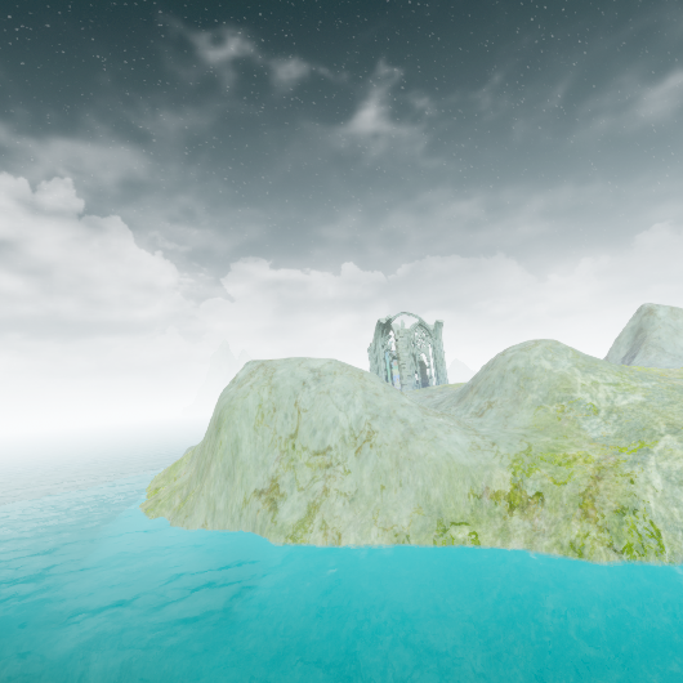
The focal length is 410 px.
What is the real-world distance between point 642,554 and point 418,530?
23.6 ft

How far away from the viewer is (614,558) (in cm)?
1299

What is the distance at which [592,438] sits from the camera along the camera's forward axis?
17.5 meters

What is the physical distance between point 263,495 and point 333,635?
771 cm

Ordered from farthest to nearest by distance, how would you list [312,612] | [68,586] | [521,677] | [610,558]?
[68,586] → [312,612] → [610,558] → [521,677]

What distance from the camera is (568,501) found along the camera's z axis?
586 inches

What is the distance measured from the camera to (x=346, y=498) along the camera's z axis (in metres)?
18.3

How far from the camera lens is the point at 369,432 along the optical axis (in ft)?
65.2

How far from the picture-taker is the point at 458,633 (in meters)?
12.7

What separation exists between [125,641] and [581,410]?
21457 mm

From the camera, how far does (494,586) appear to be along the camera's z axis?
13733 millimetres

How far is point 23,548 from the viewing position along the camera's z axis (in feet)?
91.4

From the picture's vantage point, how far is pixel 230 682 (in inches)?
496

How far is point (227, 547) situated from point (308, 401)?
8.08 meters

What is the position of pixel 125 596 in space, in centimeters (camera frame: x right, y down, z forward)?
(-1001, 1187, 1864)

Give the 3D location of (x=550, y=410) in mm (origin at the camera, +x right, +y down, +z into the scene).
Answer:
(10048, 3411, 20059)

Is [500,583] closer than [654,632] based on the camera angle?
No

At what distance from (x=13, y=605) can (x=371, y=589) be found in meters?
17.8

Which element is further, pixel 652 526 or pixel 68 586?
pixel 68 586

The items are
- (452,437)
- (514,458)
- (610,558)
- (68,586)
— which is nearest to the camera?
(610,558)

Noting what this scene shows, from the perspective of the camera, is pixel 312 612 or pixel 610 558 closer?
pixel 610 558

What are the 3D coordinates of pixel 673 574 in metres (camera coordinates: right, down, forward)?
(9.83, 6.96, 12.38)

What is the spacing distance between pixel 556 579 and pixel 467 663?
3909 mm
